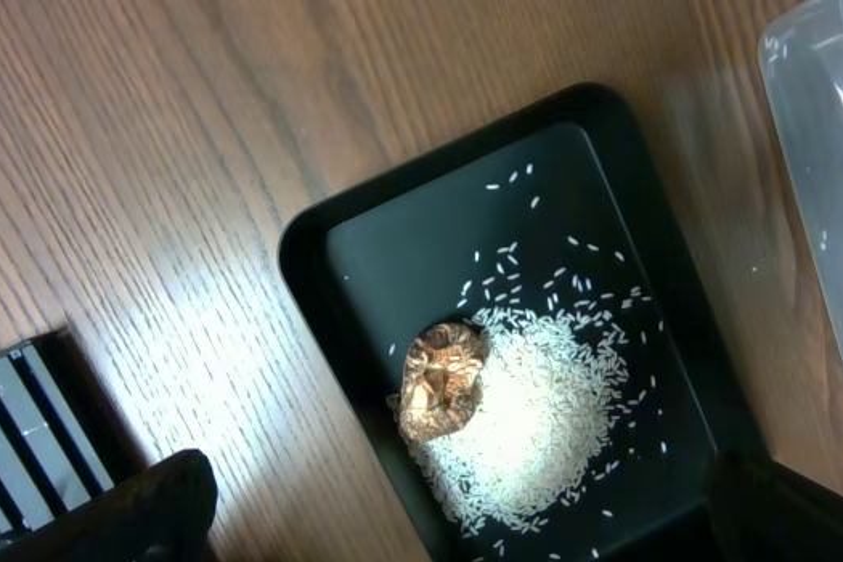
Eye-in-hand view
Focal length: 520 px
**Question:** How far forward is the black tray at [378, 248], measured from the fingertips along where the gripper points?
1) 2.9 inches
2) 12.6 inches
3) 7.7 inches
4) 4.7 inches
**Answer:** 3

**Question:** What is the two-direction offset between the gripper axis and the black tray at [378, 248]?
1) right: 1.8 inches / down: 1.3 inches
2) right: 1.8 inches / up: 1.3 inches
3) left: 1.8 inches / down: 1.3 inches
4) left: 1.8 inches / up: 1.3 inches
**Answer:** 3

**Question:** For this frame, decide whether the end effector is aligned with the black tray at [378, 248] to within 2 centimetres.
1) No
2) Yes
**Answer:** 1

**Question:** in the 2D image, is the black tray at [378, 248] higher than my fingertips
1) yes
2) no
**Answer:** 1

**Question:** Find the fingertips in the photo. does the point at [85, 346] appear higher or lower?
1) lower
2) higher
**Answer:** 2

